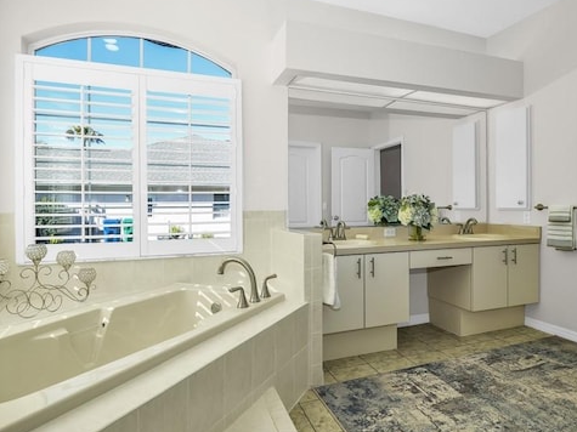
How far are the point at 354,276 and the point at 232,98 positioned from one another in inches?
61.6

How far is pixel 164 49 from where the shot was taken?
279 centimetres

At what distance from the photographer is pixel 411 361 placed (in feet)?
8.69

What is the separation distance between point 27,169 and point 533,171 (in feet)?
12.6

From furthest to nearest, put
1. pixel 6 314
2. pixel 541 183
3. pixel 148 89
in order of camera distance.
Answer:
pixel 541 183 → pixel 148 89 → pixel 6 314

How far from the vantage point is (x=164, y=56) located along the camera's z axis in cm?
278

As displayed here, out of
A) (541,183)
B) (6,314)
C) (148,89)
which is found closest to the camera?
(6,314)

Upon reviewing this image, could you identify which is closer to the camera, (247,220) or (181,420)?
(181,420)

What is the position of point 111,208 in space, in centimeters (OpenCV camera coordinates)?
(-117, -5, 260)

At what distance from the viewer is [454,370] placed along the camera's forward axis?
2452 millimetres

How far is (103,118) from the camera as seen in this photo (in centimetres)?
256

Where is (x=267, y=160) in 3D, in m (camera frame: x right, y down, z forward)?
(-0.15, -0.42, 2.92)

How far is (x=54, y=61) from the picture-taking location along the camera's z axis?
8.13ft

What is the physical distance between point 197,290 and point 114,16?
1.91m

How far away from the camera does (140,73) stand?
8.65 ft

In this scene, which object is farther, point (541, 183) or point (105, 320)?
point (541, 183)

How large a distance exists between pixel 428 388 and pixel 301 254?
3.64 ft

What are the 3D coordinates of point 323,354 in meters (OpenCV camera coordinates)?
(0.26, 0.99, 2.69)

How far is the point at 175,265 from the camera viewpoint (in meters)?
2.72

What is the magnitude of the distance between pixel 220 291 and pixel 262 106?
143cm

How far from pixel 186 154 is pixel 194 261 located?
763 millimetres

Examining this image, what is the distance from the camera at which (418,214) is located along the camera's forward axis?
305cm

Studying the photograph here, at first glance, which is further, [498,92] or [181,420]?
[498,92]
